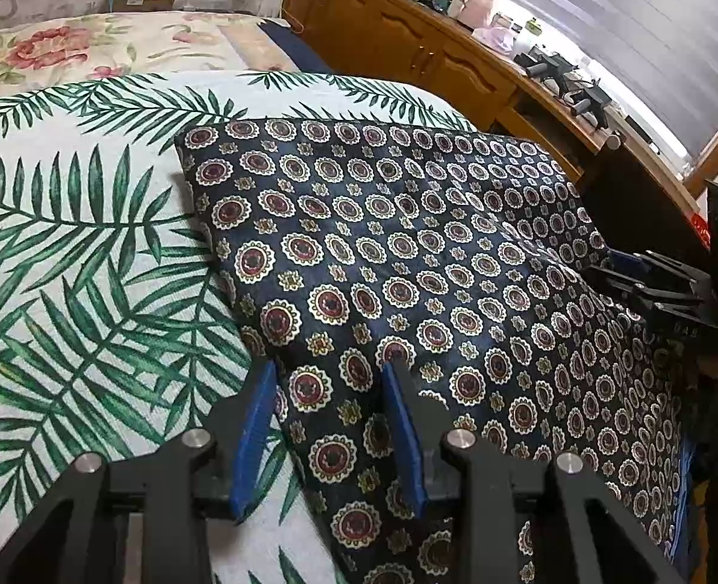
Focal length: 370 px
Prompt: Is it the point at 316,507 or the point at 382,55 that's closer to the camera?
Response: point at 316,507

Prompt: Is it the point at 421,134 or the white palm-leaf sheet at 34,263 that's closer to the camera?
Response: white palm-leaf sheet at 34,263

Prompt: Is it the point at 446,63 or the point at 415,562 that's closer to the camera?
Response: point at 415,562

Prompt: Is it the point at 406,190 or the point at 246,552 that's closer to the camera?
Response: point at 246,552

